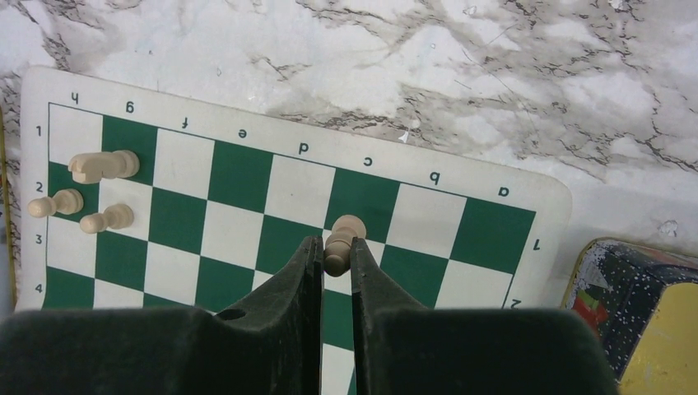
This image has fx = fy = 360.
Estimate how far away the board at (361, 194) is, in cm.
22.3
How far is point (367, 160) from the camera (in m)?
0.199
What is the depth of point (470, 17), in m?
0.179
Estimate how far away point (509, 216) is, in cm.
19.4
